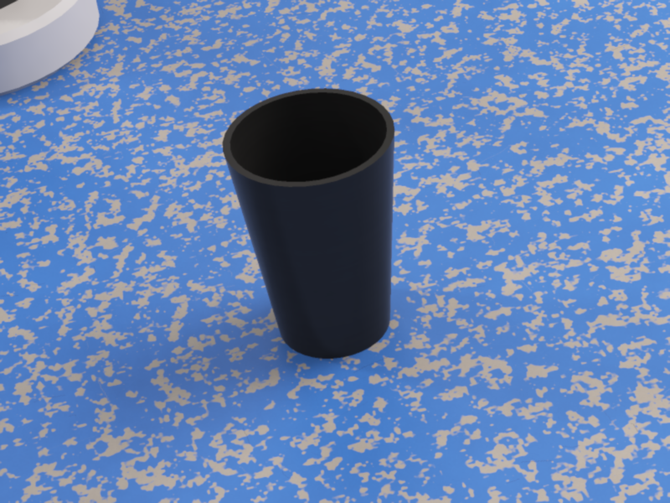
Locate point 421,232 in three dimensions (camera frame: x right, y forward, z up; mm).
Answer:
(39, 775, 8)

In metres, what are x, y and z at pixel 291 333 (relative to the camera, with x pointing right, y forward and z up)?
(-0.018, 0.712, -0.034)

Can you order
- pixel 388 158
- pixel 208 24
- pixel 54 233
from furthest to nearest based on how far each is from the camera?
pixel 208 24 > pixel 54 233 > pixel 388 158

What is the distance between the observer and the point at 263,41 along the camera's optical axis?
92.2 centimetres

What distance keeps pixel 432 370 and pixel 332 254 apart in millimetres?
69

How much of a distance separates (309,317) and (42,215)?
0.593 ft

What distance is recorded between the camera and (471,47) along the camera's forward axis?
895 millimetres

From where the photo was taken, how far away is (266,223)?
66.9 cm

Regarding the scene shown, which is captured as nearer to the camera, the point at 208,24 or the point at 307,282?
the point at 307,282

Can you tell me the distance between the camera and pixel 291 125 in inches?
27.77

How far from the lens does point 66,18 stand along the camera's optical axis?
909mm

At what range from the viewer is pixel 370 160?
0.657 meters

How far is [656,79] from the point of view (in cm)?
85.3

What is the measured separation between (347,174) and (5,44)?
304mm

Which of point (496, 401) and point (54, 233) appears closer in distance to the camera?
point (496, 401)

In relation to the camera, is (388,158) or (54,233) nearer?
(388,158)

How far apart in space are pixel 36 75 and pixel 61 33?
2.6 centimetres

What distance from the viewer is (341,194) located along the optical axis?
2.147 feet

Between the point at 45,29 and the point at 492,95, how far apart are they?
236 mm

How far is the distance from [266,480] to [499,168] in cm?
21.9

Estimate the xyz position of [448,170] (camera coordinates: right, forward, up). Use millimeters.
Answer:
(53, 811, 38)

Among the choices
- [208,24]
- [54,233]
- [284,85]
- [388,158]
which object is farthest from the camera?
[208,24]

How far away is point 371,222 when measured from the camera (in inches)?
26.52
